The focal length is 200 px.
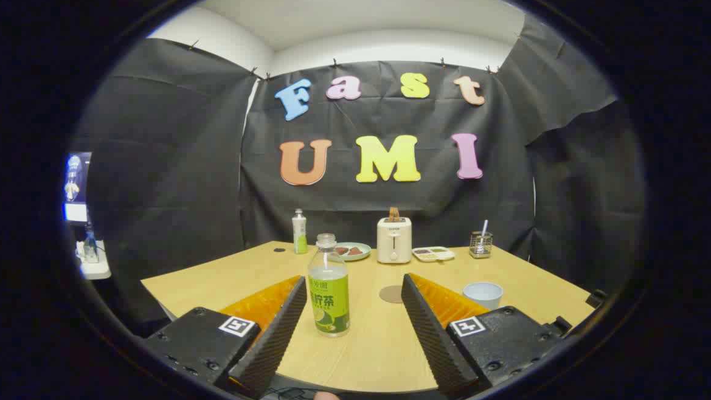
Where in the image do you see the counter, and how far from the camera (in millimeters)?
(376,342), 224 millimeters

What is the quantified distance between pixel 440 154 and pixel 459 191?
0.252m

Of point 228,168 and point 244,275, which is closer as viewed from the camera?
point 244,275

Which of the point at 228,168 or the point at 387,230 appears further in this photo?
the point at 228,168

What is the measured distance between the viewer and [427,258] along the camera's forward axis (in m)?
0.642

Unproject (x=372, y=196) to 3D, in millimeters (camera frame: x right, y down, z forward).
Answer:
(89, -20, 1019)

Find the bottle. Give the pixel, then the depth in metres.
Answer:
(328, 286), 0.236 metres

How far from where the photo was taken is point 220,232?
0.820 metres

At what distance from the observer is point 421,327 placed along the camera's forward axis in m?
0.084

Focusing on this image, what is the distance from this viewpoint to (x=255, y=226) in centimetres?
101.4

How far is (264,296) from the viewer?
0.103m

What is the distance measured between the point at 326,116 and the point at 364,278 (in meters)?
1.038

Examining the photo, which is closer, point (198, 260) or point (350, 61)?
point (198, 260)

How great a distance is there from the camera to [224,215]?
0.858 metres

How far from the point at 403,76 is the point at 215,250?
5.307ft

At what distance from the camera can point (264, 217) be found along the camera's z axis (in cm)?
103.2

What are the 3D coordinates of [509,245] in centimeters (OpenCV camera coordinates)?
(90.4, 30.5, 84.7)

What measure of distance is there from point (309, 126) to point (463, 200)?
101.4 centimetres

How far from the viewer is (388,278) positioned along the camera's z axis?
50.7cm
